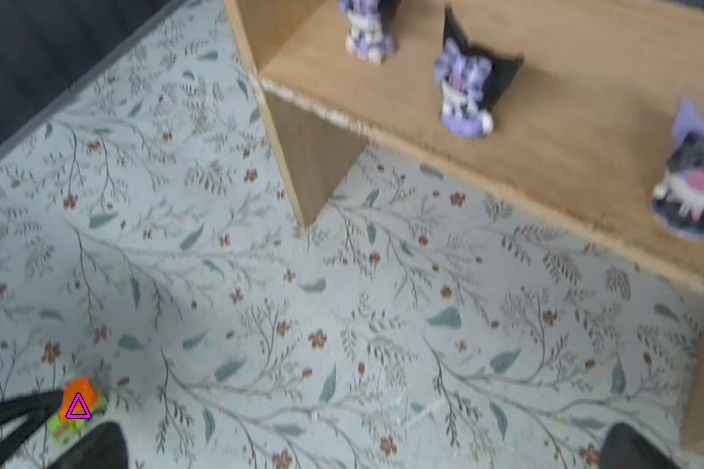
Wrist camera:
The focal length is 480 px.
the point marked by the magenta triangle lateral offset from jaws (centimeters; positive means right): -23.5
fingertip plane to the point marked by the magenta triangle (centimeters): 21.5
